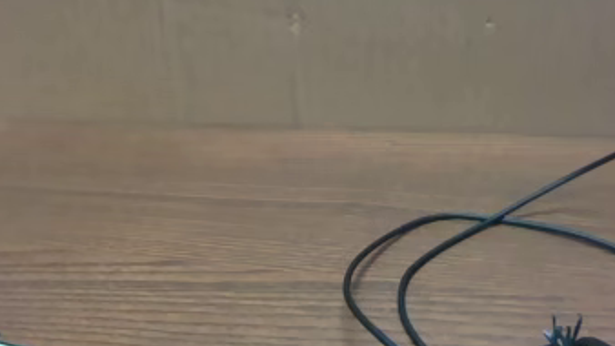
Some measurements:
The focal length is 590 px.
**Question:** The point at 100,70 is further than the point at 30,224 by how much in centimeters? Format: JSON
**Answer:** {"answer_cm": 17.7}

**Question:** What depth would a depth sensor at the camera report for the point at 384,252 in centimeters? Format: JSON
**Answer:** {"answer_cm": 44.4}

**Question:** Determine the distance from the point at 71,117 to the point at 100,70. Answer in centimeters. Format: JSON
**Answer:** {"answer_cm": 8.2}

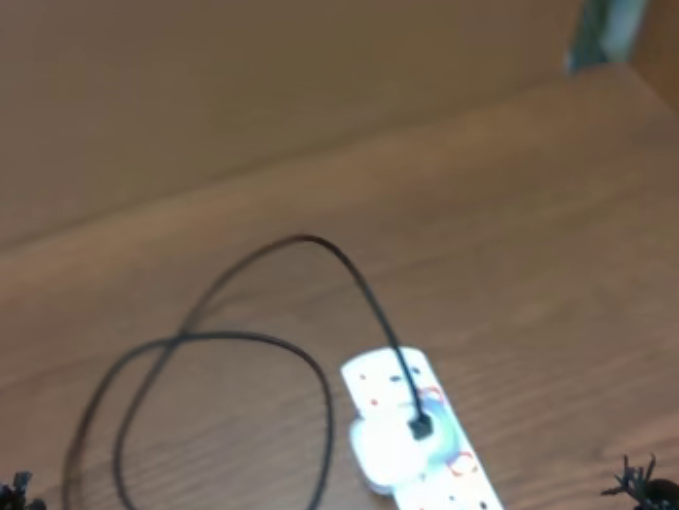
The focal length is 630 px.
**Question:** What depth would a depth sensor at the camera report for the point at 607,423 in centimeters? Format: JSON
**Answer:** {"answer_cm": 46.8}

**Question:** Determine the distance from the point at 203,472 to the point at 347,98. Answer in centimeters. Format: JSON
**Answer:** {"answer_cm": 37.4}

